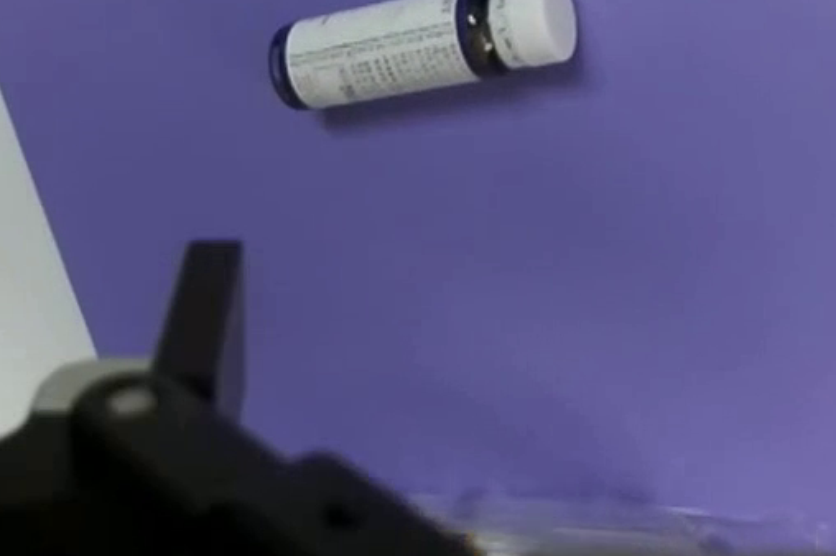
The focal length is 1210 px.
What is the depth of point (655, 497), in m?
0.297
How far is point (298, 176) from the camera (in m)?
0.346
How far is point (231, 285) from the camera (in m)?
0.143
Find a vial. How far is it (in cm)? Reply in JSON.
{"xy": [478, 30], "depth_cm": 29.2}
